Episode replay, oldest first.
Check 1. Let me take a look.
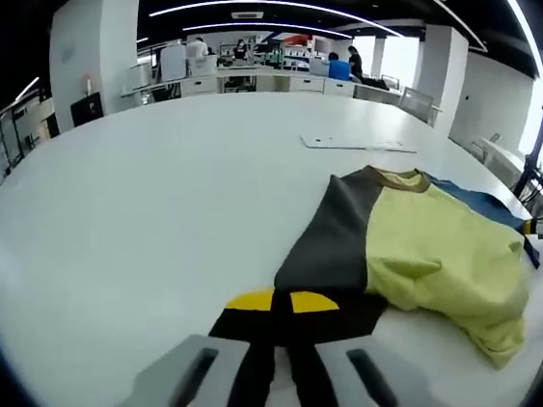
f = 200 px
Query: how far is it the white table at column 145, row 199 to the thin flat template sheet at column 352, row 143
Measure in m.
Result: 0.40 m
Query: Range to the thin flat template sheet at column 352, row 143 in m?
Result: 0.40 m
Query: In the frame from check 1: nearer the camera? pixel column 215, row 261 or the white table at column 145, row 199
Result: Pixel column 215, row 261
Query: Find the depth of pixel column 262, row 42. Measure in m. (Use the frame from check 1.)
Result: 4.68 m
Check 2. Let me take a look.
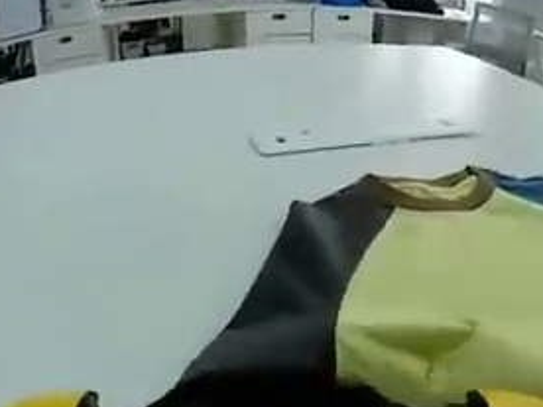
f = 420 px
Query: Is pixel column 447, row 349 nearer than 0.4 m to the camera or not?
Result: Yes
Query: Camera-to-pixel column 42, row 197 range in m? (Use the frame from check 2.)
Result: 0.37 m
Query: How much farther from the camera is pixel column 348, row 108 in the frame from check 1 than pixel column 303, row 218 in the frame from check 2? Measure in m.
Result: 0.35 m
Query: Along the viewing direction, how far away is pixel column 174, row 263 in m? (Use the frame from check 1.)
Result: 0.17 m
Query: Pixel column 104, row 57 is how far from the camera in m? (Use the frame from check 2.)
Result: 2.01 m
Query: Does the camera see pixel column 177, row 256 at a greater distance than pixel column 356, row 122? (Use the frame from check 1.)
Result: No
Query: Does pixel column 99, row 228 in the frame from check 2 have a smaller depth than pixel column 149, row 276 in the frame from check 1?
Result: No
